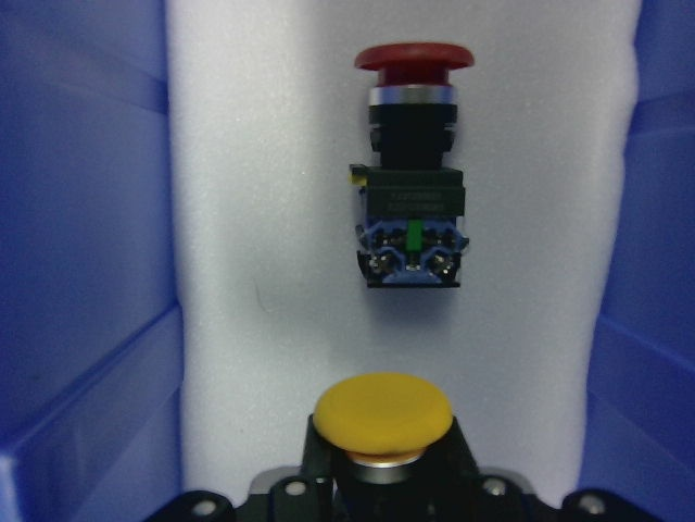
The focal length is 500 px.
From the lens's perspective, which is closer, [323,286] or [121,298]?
[121,298]

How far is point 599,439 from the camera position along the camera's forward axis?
20.4 cm

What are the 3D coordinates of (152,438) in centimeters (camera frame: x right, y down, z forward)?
(-7.1, 6.3, 18.0)

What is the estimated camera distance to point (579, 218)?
19.8cm

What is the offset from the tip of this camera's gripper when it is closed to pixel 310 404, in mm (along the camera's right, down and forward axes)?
(-29, 1, 50)

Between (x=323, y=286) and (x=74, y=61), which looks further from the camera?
(x=323, y=286)

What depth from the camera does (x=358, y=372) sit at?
0.208 metres

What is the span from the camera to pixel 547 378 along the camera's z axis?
21.1 centimetres

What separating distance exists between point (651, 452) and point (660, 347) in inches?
1.46

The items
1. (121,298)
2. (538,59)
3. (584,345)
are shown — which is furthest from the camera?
(584,345)

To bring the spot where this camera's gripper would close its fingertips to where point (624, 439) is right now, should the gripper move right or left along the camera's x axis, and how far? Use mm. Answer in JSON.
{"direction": "right", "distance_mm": 90}

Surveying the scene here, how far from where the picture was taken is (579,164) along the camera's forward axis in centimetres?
19.4

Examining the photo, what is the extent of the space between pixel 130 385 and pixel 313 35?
0.443ft

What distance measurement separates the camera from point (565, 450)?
21.8cm

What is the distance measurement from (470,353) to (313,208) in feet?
0.289

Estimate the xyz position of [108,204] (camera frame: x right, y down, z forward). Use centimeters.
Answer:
(-6.8, -1.6, 14.2)

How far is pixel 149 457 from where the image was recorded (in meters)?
0.177

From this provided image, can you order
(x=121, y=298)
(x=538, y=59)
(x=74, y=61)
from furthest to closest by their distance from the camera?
(x=538, y=59), (x=121, y=298), (x=74, y=61)

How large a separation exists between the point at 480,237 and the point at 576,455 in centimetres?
10.6

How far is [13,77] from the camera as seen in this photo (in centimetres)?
10.1

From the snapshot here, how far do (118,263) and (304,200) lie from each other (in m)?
0.072

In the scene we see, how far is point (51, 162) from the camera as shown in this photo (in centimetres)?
11.5

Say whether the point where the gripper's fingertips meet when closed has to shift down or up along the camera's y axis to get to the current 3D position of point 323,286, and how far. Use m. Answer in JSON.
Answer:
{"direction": "up", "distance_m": 0.048}

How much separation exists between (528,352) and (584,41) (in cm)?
12.2

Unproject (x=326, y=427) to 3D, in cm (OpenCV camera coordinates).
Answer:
(-0.6, 4.4, 13.3)

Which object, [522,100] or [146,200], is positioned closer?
[146,200]

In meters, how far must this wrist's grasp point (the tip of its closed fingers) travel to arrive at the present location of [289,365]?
0.062
